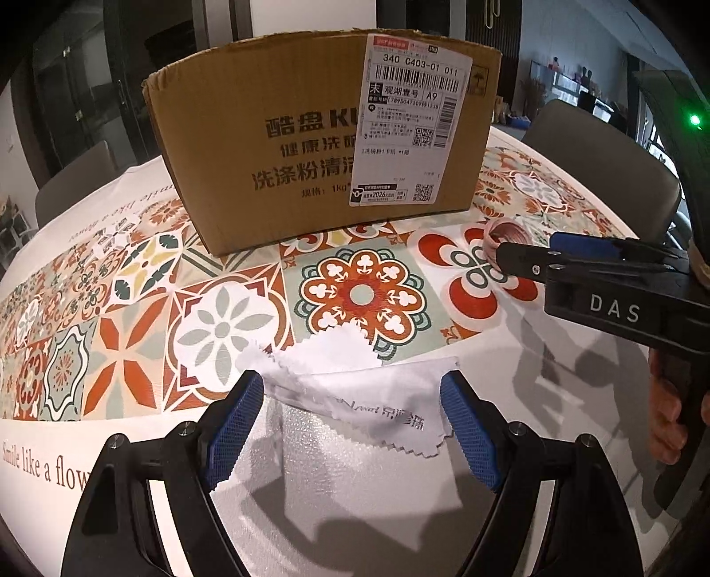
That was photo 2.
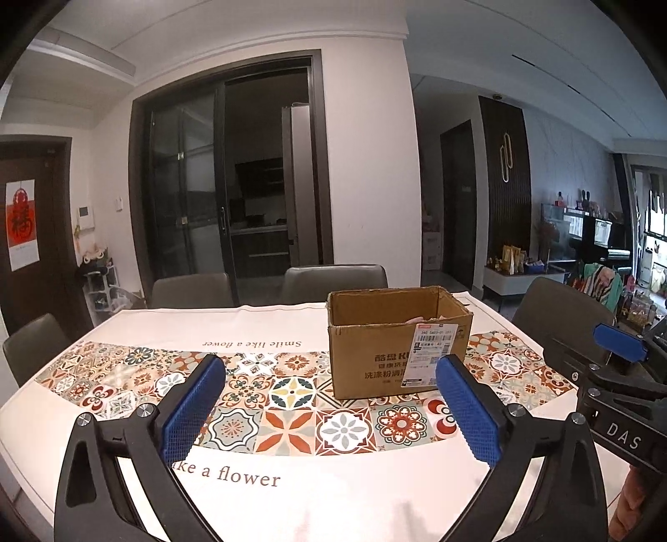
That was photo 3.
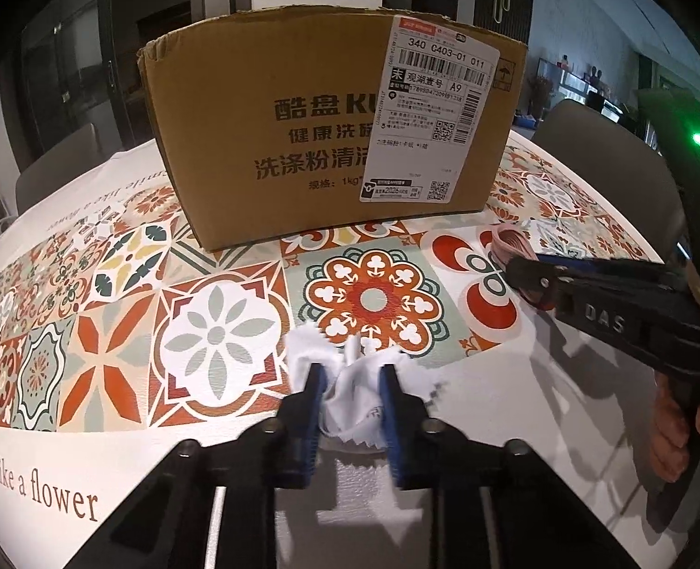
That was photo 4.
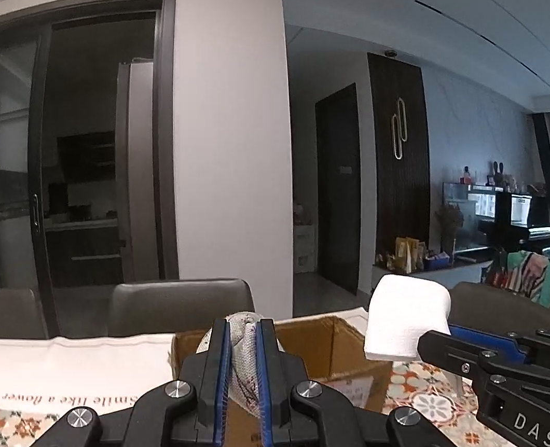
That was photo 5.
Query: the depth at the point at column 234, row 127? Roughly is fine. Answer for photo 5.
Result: 1486 mm
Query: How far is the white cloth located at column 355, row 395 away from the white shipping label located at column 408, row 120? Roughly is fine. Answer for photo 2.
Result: 166 mm
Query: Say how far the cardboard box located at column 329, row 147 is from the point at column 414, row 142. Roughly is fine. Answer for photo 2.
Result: 58 mm
